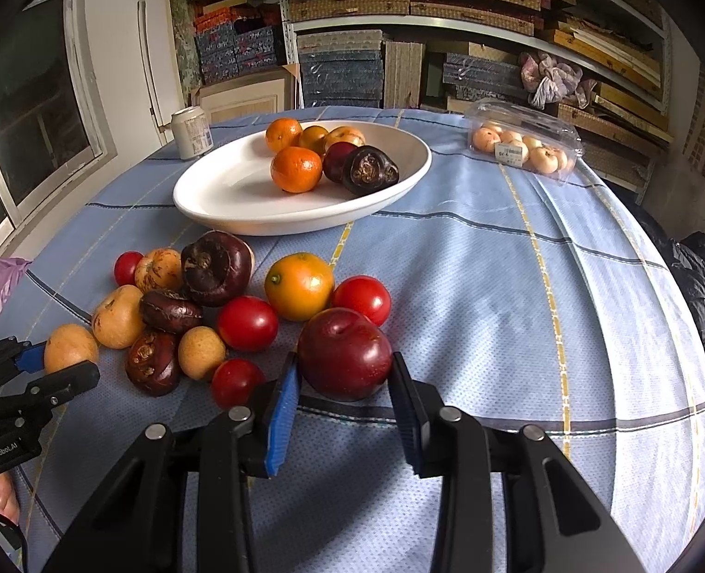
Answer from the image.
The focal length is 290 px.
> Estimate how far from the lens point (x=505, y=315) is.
Its depth is about 15.7 centimetres.
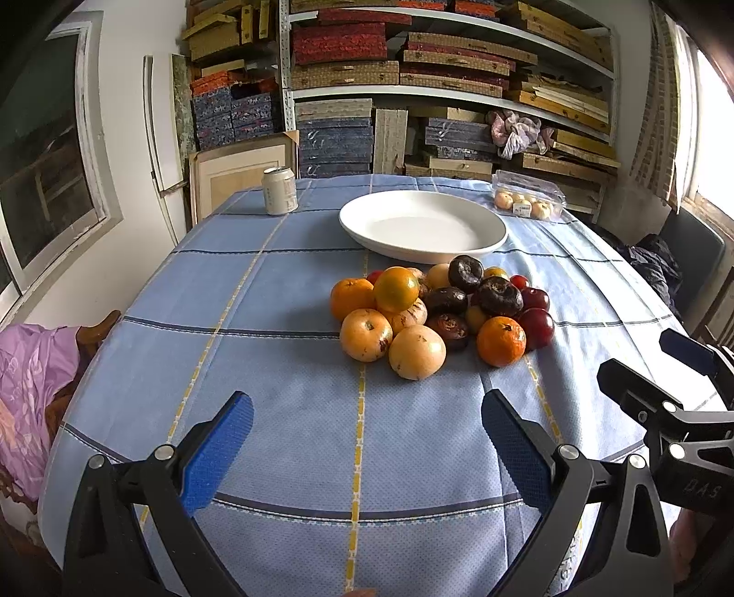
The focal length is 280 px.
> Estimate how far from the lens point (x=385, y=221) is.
Its depth is about 45.7 centimetres.
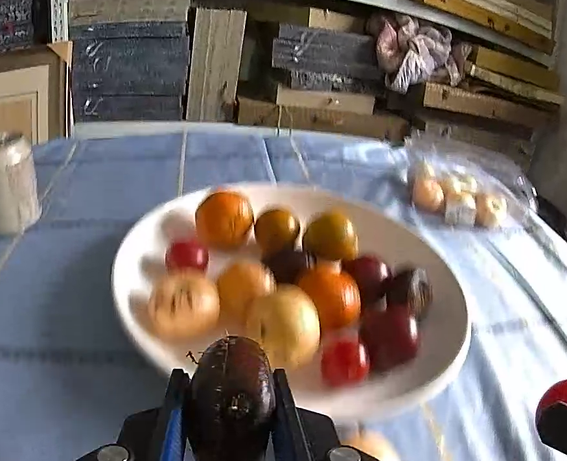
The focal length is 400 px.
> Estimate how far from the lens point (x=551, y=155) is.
Its depth is about 144.7 centimetres.
